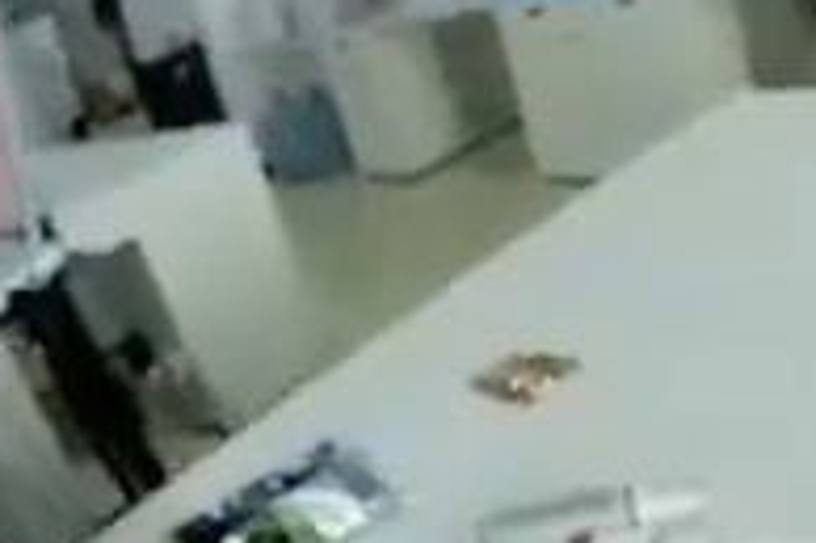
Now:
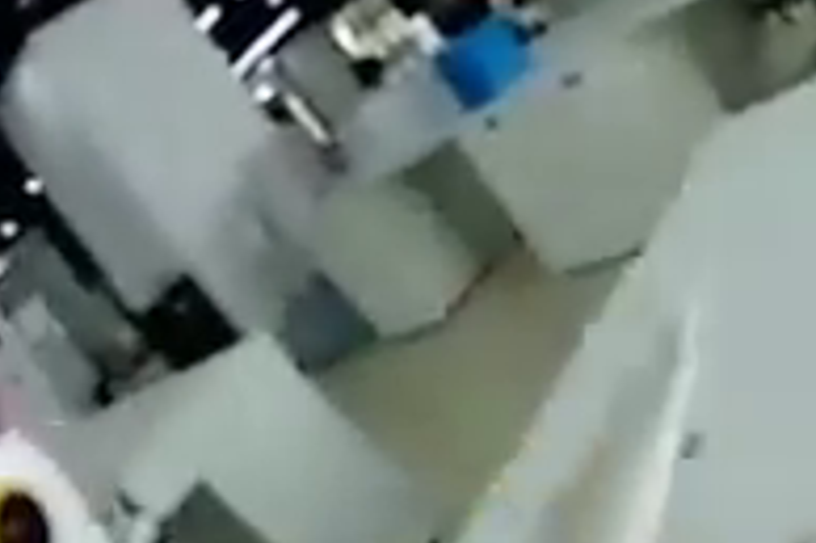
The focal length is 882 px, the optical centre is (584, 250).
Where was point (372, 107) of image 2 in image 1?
out of view
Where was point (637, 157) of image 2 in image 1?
[654, 95]
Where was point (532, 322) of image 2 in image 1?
[493, 207]
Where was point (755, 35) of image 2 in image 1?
[814, 29]
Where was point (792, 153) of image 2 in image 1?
[777, 145]
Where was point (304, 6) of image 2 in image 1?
out of view
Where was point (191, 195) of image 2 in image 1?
out of view
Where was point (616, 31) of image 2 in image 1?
out of view
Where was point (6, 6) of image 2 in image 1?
out of view
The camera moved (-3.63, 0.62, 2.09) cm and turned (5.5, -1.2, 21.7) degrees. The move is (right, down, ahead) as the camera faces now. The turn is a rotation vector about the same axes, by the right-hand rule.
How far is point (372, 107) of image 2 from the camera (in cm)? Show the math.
In image 1: out of view, so can't triangulate
Estimated depth ≈ 365.9 cm
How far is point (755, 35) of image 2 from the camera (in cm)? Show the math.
In image 1: (814, 29)
Lens distortion: too large to triangulate
Estimated depth ≈ 332.4 cm
